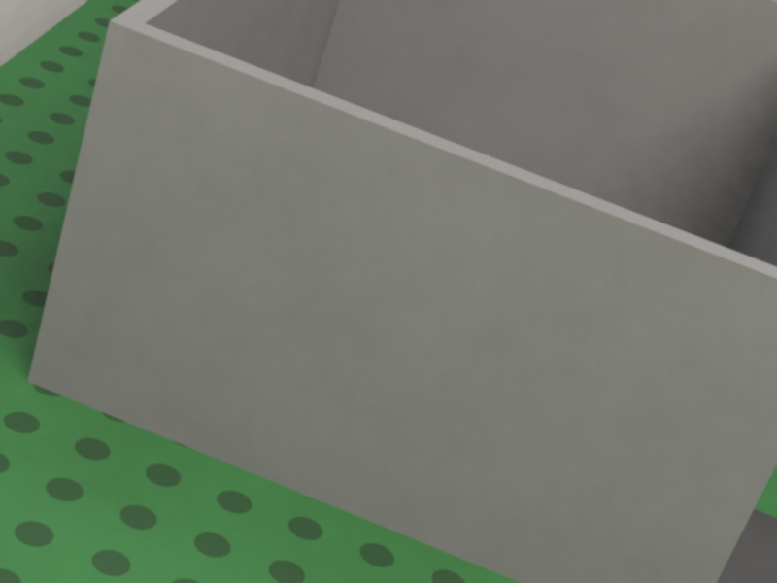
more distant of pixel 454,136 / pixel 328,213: pixel 454,136
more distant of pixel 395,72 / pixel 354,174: pixel 395,72
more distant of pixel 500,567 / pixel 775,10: pixel 775,10
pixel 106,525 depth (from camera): 631 mm
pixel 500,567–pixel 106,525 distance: 166 mm
